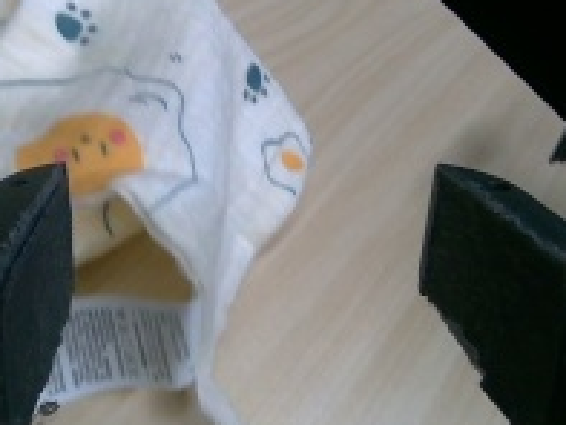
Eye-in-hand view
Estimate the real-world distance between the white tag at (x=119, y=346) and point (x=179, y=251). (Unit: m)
Close to 0.040 m.
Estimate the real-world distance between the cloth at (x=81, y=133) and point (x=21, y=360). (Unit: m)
Close to 0.103 m.
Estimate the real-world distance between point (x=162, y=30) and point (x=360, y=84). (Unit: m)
Close to 0.154 m.
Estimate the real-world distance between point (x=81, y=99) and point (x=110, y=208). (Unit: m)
Close to 0.034 m.
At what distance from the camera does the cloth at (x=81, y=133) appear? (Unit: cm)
It's roughly 16.6 cm from the lens.
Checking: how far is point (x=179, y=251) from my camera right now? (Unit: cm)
That's 15.7 cm.
